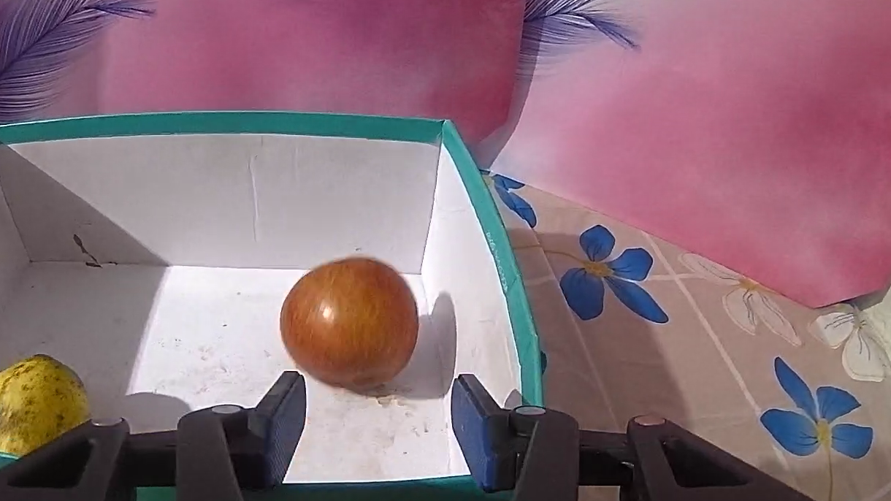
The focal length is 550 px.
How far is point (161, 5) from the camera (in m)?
0.328
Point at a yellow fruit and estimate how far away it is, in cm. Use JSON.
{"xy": [28, 405], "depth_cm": 18.6}
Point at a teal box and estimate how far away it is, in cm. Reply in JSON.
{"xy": [485, 229], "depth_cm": 22.4}
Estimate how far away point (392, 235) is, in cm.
33.1
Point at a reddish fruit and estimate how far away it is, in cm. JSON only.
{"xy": [348, 321], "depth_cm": 23.9}
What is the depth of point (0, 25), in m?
0.299
